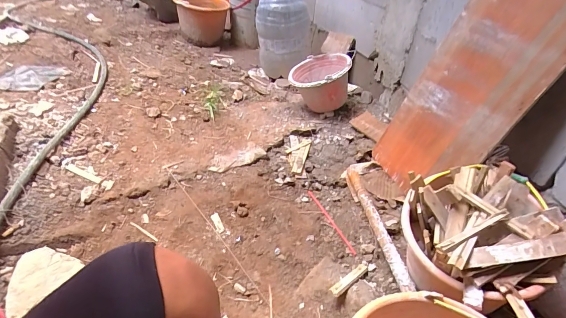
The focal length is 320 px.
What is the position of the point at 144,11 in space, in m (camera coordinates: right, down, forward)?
(-1.000, -1.066, 2.294)

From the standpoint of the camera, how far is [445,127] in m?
0.882

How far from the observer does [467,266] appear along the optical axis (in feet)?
1.786

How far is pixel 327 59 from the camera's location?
54.42 inches

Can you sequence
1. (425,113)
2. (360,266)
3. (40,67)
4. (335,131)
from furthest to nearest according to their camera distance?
(40,67)
(335,131)
(425,113)
(360,266)

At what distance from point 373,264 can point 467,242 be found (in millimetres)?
322

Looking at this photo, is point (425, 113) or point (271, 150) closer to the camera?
point (425, 113)

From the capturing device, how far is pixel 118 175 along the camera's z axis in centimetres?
100.4

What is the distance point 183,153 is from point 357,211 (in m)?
0.617

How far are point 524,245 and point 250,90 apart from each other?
129.5 cm

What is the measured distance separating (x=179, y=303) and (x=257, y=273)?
0.546m

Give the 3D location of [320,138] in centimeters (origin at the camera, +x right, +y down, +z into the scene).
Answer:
(14.3, -7.8, 121.5)

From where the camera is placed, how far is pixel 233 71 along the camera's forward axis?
172.6 centimetres

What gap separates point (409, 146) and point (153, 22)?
6.747ft

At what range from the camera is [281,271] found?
79.9cm

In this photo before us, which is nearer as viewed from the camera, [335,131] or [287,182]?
[287,182]

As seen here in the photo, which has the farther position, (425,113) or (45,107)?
(45,107)

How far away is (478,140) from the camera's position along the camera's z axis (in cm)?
79.9

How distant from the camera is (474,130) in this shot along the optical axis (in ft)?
2.651

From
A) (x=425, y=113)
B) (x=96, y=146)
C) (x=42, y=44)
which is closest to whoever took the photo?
(x=425, y=113)

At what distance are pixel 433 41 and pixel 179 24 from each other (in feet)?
4.979

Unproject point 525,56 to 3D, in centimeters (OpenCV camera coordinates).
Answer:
(55.3, -23.4, 72.3)

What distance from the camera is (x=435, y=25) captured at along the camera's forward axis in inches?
41.52
